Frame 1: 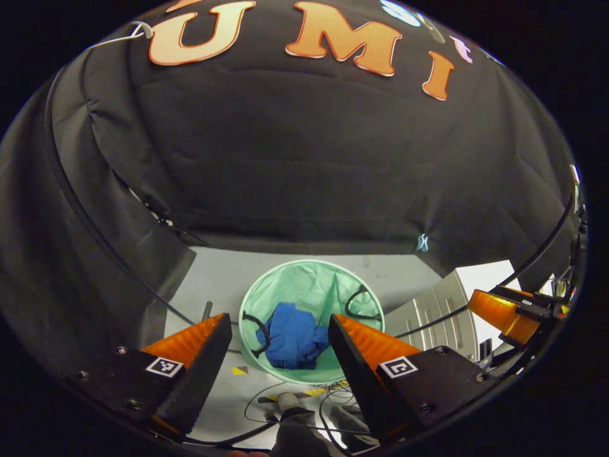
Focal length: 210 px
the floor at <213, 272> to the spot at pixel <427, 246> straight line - 1307 mm
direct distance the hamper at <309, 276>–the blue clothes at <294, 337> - 267 mm
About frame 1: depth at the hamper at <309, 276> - 615 mm
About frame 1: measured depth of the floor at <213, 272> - 911 mm
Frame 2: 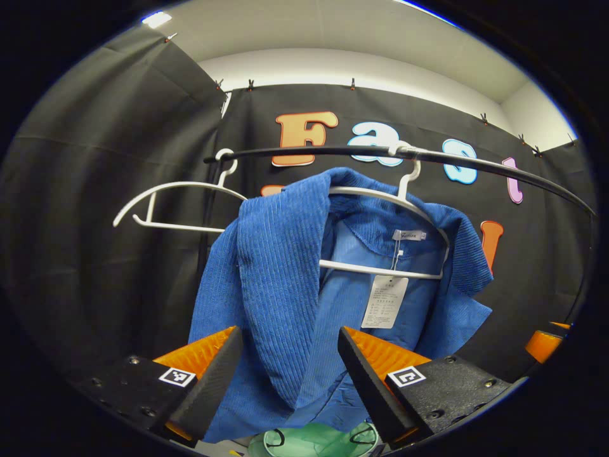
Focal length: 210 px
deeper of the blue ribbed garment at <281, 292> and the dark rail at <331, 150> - the dark rail
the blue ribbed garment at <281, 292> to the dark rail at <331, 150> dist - 239 mm
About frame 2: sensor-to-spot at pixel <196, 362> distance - 76 mm
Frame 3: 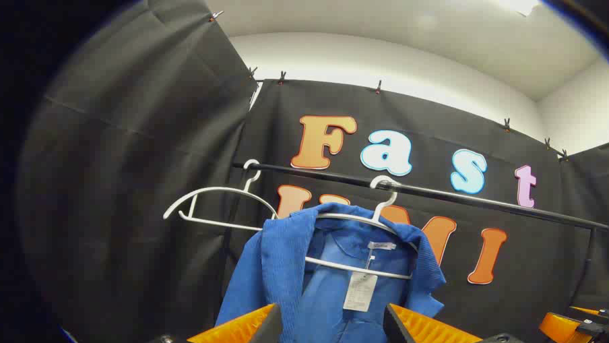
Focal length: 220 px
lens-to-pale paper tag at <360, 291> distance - 337 mm
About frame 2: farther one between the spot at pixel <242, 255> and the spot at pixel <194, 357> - the spot at pixel <242, 255>
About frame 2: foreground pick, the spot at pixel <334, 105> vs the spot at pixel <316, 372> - the spot at pixel <316, 372>
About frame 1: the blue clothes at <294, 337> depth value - 617 mm
